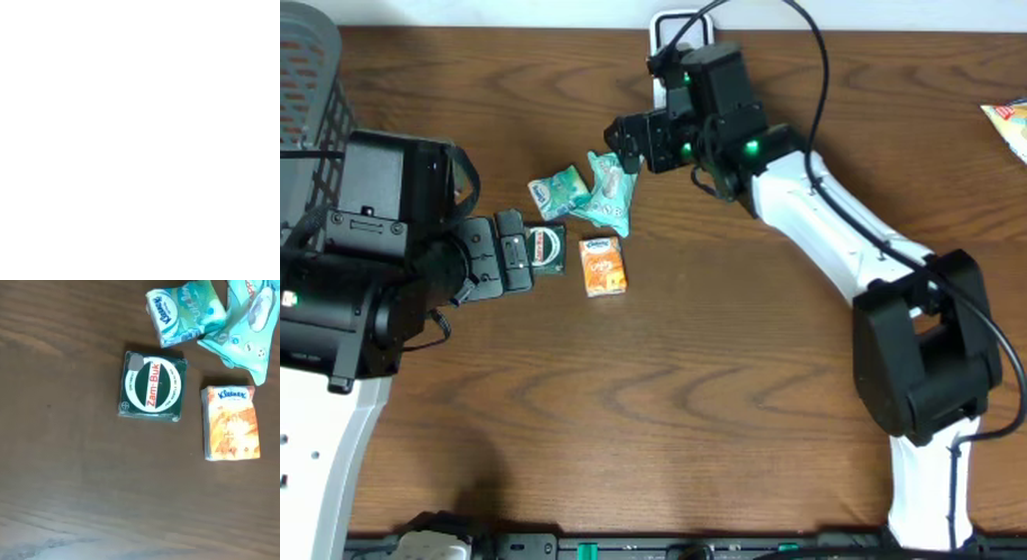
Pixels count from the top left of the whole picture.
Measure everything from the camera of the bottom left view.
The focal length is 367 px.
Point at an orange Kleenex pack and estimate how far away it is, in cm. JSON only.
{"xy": [231, 423], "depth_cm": 35.6}
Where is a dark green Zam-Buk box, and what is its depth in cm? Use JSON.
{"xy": [154, 386], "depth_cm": 36.2}
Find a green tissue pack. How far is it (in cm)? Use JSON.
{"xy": [183, 308], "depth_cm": 35.7}
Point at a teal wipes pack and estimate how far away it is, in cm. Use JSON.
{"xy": [254, 316], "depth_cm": 36.5}
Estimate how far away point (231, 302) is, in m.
0.385
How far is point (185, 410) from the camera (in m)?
0.386
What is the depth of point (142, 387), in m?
0.360
